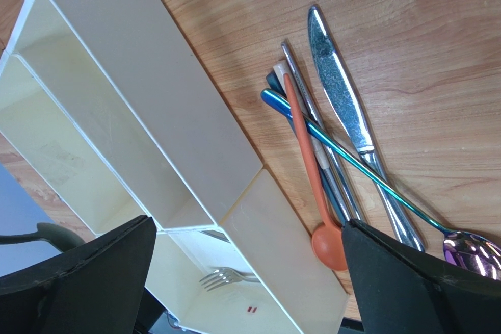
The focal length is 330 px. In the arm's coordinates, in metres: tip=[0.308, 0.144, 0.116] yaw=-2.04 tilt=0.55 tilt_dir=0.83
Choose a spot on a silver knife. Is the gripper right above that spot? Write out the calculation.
Silver knife: pixel (332, 73)
Spot straight below the gripper: (327, 116)
Gap right in the image ≈ 0.000 m
Gap up in the image ≈ 0.030 m
Image right, in the arm's axes = (cos(yaw), sin(yaw)) = (cos(-2.04), sin(-2.04)) = (-0.452, -0.892)
Image up, in the arm's axes = (-sin(yaw), cos(yaw)) = (0.892, -0.452)
Move = gap right × image right + gap up × image up = 0.000 × (-0.452, -0.892) + 0.030 × (0.892, -0.452) = (0.027, -0.014) m
Goal = tip + move = (0.308, 0.144) + (0.027, -0.014) = (0.335, 0.130) m
Length of the move = √(0.027² + (-0.014)²) = 0.030 m
Lined up (within 0.02 m)? 0.030 ≥ 0.02, so no
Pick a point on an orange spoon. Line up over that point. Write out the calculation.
Orange spoon: pixel (325, 237)
Spot straight below the gripper: (327, 116)
Gap right in the image ≈ 0.018 m
Gap up in the image ≈ -0.108 m
Image right, in the arm's axes = (cos(yaw), sin(yaw)) = (cos(-2.04), sin(-2.04)) = (-0.452, -0.892)
Image up, in the arm's axes = (-sin(yaw), cos(yaw)) = (0.892, -0.452)
Move = gap right × image right + gap up × image up = 0.018 × (-0.452, -0.892) + (-0.108) × (0.892, -0.452) = (-0.104, 0.033) m
Goal = tip + move = (0.308, 0.144) + (-0.104, 0.033) = (0.204, 0.177) m
Length of the move = √((-0.104)² + 0.033²) = 0.109 m
Lined up already (within 0.02 m)? 0.109 ≥ 0.02, so no
